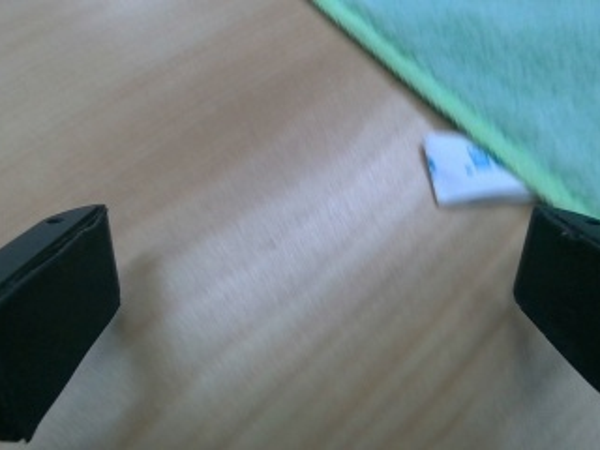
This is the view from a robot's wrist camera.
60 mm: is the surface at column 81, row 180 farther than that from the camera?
Yes
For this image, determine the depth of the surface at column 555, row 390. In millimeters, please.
95 mm
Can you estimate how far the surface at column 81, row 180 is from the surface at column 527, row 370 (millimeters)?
125 mm
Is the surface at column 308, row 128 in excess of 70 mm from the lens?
Yes
